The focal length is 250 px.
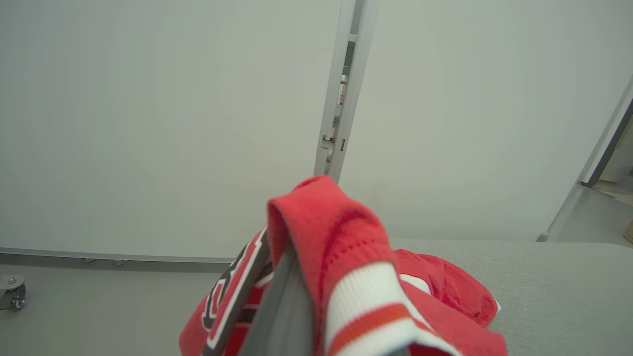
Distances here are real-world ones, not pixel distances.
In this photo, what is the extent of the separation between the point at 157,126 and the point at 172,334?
51.3cm

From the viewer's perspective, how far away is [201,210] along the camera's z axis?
2.247 feet

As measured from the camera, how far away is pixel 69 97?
52.5 cm

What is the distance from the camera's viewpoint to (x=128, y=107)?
55.7cm

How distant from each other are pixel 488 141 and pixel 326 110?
0.531 metres

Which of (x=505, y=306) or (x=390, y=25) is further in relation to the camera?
(x=390, y=25)

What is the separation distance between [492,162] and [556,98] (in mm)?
272

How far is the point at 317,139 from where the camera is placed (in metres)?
0.672

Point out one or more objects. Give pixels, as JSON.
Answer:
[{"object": "red jersey", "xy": [336, 238]}]

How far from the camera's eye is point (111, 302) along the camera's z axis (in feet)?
2.074

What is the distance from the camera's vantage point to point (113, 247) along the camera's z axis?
0.679 meters

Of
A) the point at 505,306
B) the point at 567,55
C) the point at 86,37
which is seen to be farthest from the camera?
the point at 567,55

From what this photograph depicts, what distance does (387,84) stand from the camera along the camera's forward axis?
64.5 cm

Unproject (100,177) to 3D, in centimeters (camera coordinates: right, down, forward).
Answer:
(-54.9, -0.2, 60.2)

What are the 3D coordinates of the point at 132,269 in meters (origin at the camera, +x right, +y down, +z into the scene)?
(-0.573, 0.286, 0.740)

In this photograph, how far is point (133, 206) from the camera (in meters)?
0.646

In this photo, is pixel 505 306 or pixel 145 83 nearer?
pixel 505 306

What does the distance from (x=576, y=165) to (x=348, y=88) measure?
921 millimetres
